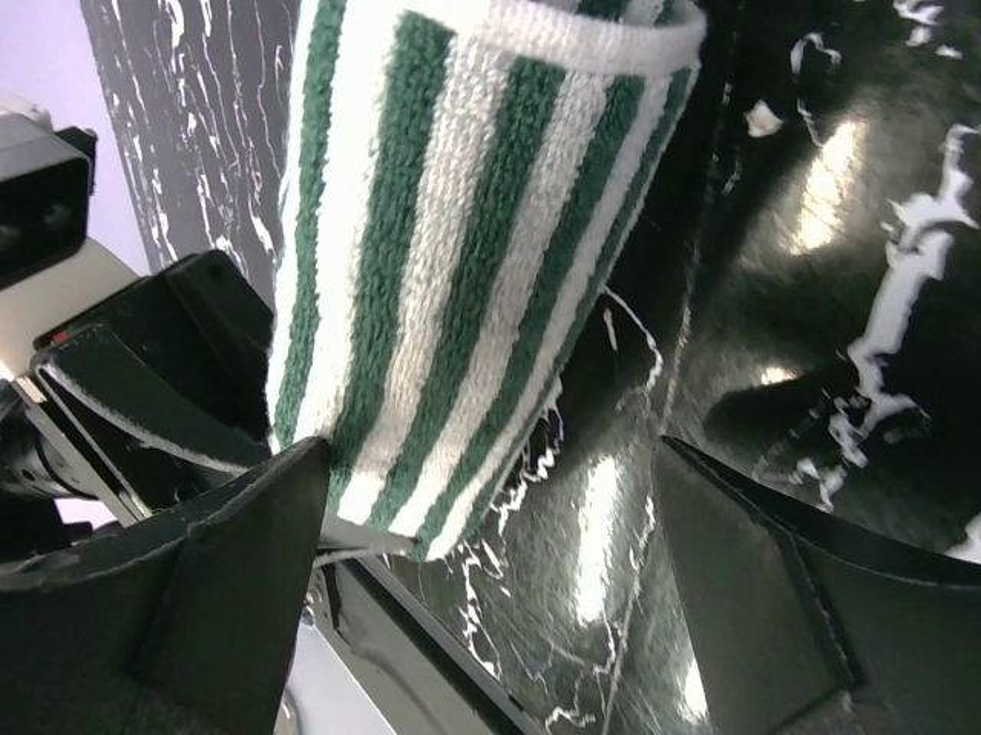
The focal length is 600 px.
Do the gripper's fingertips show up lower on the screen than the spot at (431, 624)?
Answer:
no
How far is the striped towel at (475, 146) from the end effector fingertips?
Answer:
0.077 meters
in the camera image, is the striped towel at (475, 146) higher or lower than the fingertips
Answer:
higher
